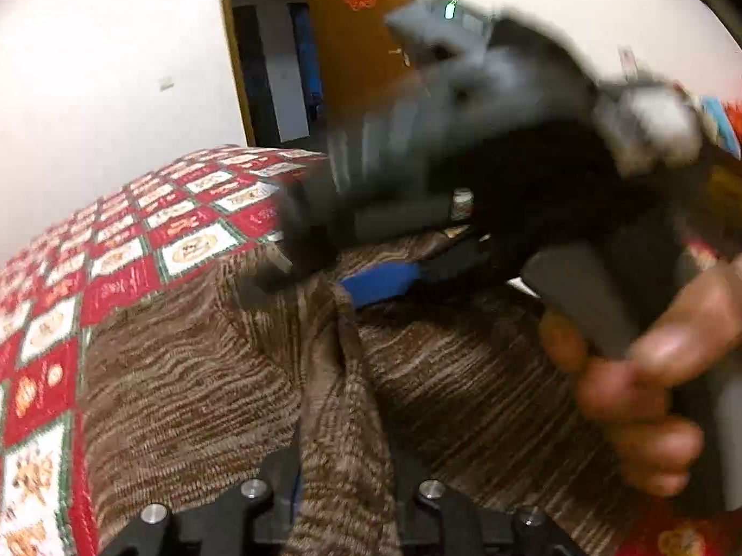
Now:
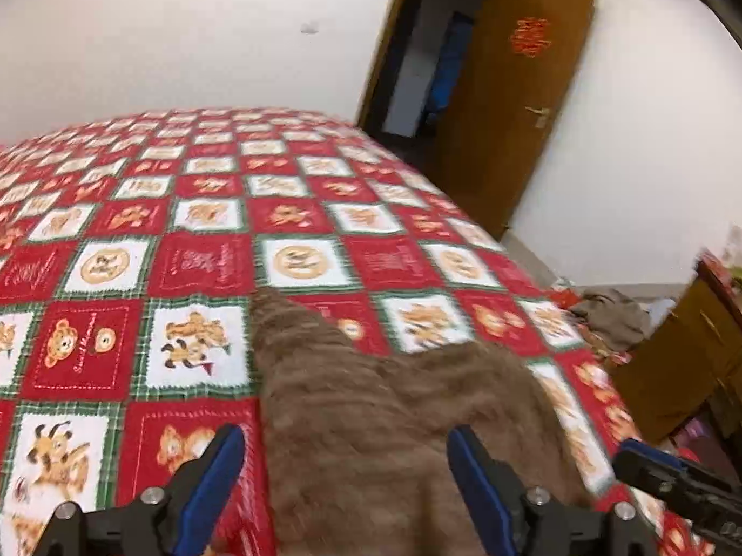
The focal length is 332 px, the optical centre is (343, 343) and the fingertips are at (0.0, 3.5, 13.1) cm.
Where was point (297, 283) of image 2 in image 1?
[193, 262]
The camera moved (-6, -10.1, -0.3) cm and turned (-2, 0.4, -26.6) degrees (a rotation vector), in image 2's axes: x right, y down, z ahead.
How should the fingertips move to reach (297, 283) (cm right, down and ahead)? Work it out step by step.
Match in image 1: (193, 262)
Lens distortion: too large to triangulate
Estimated depth: about 31.1 cm
Right of the camera = (x - centre x) * depth / focal length = (297 - 343) * 31.1 / 332 = -4.3 cm
Down from the camera = (y - centre y) * depth / focal length = (283 - 343) * 31.1 / 332 = -5.6 cm
From the fingertips = (right, down, depth) - fingertips = (-4.3, -5.6, 31.1) - (0.0, 3.5, 13.1) = (-4.3, -9.1, 18.0) cm
Between the fingers? no
